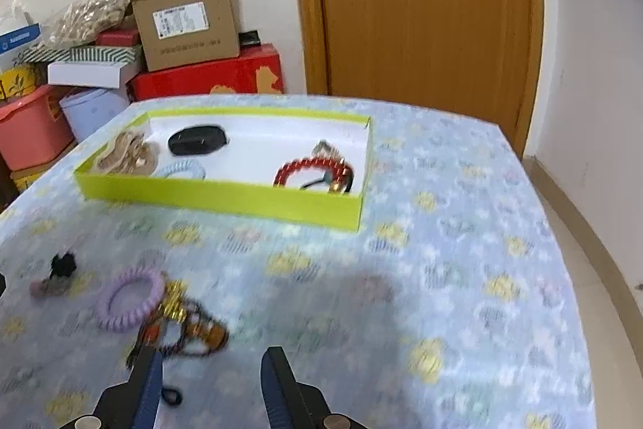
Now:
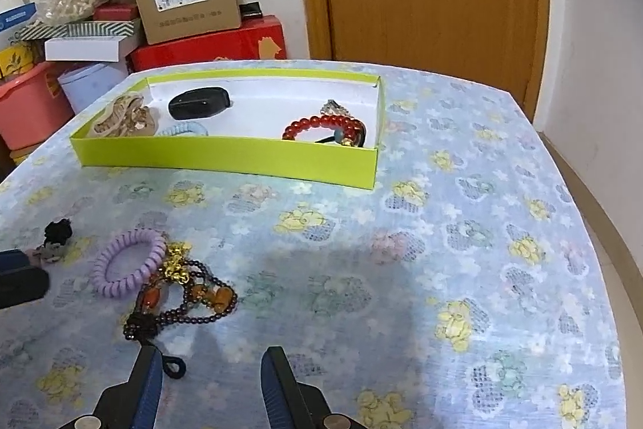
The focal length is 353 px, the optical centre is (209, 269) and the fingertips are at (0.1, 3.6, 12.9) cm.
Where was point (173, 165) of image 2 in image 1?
[171, 204]
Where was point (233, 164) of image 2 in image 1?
[228, 205]
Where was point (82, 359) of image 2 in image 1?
[88, 386]
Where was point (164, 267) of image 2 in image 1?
[163, 305]
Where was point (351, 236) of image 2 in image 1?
[334, 278]
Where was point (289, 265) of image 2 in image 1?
[276, 305]
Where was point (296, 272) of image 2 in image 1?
[283, 311]
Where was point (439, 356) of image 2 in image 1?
[411, 389]
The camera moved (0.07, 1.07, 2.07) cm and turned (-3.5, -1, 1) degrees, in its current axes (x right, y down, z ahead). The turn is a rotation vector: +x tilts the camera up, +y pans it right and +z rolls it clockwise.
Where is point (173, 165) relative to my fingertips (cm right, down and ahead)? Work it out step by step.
In image 1: (171, 204)
Lens distortion: too large to triangulate
Estimated depth ≈ 28.3 cm
Right of the camera ≈ -3.0 cm
Down from the camera ≈ -8.7 cm
Offset = (right, down, depth) - fingertips = (-3.0, -8.7, 28.3) - (0.1, 3.6, 12.9) = (-3.1, -12.3, 15.4) cm
Is that point where the fingertips would close? no
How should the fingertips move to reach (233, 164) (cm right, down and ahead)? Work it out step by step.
In image 1: (228, 205)
Lens distortion: too large to triangulate
Estimated depth ≈ 25.7 cm
Right of the camera ≈ 1.8 cm
Down from the camera ≈ -7.9 cm
Offset = (right, down, depth) - fingertips = (1.8, -7.9, 25.7) - (0.1, 3.6, 12.9) = (1.7, -11.5, 12.8) cm
Is that point where the fingertips would close? no
